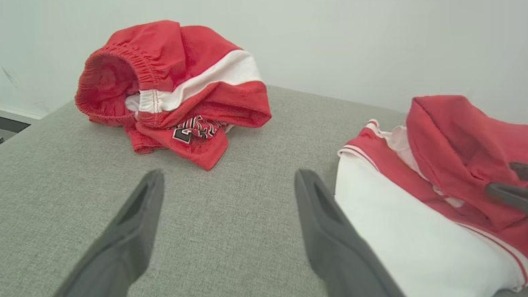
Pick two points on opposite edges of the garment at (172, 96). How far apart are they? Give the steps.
True span ~ 13.4 cm
Opposite edges: (135, 151), (217, 33)
Span in the image = sqrt((217 - 135)**2 + (151 - 33)**2) = 144 px
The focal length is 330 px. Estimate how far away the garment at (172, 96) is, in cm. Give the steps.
Depth = focal length * true span / span in the image = 330 * 13.4 / 144 = 30.7 cm
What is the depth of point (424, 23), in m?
0.552
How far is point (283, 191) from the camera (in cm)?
28.0
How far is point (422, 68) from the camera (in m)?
0.587
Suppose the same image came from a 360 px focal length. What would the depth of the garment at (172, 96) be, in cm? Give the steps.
Depth = focal length * true span / span in the image = 360 * 13.4 / 144 = 33.5 cm
